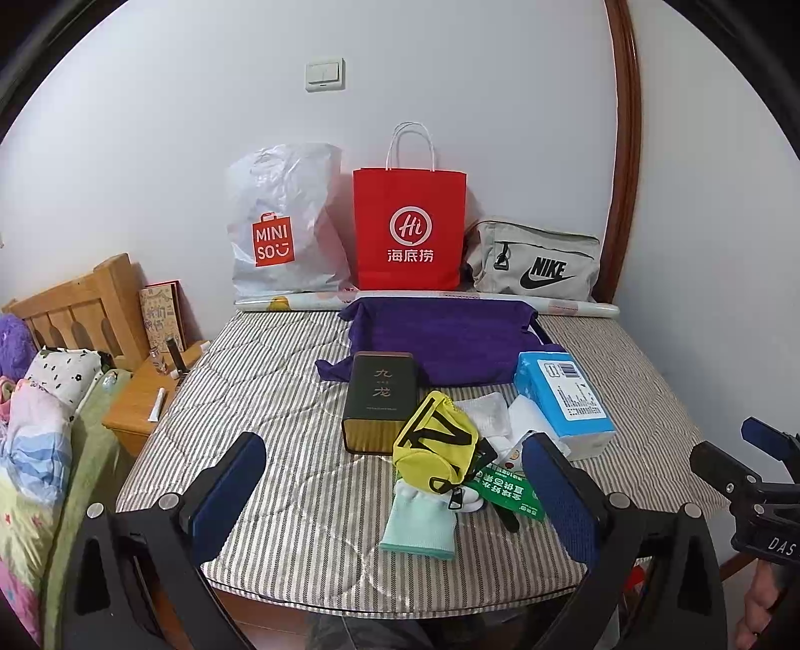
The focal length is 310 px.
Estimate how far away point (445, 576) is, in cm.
22.2
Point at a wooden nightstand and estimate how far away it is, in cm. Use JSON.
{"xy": [138, 395], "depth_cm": 60.2}
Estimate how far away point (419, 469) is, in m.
0.26
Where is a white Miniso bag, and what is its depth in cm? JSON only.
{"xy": [285, 225], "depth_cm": 52.3}
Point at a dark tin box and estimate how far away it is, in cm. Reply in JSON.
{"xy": [380, 400], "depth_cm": 32.5}
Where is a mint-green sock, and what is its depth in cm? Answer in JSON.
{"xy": [419, 525], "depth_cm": 25.3}
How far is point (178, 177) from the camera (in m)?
0.56
